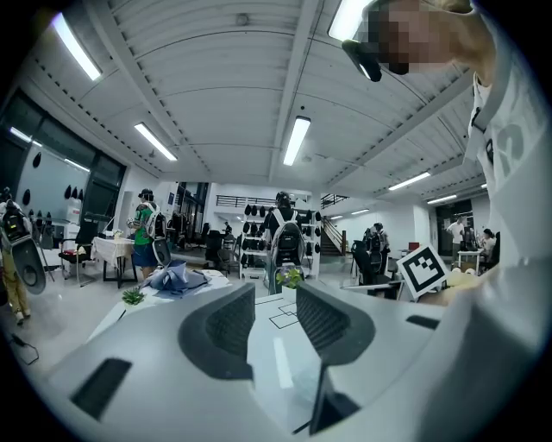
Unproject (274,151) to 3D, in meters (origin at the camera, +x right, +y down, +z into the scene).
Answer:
(-0.041, -1.353, 2.378)

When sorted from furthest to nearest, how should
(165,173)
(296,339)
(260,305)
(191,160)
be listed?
(165,173)
(191,160)
(260,305)
(296,339)

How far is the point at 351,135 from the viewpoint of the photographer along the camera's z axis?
1.90 m

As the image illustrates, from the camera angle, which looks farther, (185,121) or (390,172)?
(390,172)

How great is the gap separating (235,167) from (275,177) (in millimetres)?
1227

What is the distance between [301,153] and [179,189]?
183.36 inches

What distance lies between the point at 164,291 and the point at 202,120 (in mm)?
2439

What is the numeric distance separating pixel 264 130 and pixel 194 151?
175.9cm

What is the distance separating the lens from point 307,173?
352.5 cm

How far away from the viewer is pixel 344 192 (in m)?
4.09

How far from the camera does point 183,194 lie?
175.96 inches

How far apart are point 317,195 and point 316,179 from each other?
0.51 metres

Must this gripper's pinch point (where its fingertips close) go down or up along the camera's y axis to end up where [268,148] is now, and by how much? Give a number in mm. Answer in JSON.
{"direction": "up", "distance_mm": 1493}

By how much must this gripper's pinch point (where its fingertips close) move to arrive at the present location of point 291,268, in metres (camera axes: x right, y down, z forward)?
(0.058, 0.169, 0.469)

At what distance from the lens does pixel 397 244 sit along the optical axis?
3824 millimetres

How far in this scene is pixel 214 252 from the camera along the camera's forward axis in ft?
9.71

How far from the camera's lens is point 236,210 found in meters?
4.82

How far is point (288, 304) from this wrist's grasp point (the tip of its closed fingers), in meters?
0.49

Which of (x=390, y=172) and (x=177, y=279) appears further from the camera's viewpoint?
(x=390, y=172)

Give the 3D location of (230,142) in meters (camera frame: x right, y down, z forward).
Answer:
(-0.923, -1.569, 2.293)

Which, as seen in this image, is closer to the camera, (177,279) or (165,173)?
(177,279)

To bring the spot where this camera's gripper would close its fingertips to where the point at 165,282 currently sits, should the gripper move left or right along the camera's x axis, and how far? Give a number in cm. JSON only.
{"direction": "left", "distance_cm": 70.8}

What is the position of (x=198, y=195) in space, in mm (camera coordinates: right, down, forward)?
(-3135, -994, 4721)

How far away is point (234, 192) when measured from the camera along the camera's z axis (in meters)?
4.88

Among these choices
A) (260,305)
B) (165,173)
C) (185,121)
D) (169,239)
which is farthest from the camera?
(169,239)

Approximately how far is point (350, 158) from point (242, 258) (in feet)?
11.13

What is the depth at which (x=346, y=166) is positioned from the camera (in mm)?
2900
